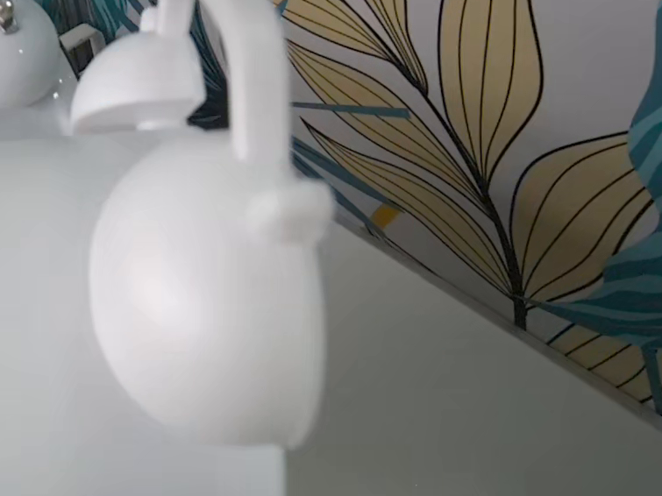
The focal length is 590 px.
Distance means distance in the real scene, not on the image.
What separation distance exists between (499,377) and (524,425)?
0.047 ft

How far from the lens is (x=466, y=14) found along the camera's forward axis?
1.660ft

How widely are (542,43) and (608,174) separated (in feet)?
0.338

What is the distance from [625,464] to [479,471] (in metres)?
0.037

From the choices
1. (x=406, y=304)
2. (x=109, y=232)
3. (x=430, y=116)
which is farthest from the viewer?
(x=430, y=116)

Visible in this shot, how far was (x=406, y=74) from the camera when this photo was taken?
566mm

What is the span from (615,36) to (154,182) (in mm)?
455

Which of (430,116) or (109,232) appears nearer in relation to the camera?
(109,232)

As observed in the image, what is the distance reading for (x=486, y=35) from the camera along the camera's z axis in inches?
20.01

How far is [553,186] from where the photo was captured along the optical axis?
0.553 meters

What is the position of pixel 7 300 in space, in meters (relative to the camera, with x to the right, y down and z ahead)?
(-0.040, 0.007, 0.067)

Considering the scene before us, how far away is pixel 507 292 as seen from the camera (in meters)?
0.647

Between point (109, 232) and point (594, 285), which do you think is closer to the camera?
point (109, 232)

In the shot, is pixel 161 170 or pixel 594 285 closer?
pixel 161 170

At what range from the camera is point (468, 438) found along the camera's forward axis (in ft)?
0.650

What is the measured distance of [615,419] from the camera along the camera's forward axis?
20.8 cm

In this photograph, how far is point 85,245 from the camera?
0.074 metres

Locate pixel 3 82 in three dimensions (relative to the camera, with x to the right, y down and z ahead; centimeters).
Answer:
(-9.1, -4.4, 14.8)

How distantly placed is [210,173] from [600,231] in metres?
0.526

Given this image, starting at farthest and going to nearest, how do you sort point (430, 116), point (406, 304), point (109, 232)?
1. point (430, 116)
2. point (406, 304)
3. point (109, 232)

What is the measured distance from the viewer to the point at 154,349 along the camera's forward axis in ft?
0.222

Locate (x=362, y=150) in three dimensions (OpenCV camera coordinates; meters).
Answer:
(0.024, -0.095, 0.649)

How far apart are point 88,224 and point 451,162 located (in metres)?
0.541
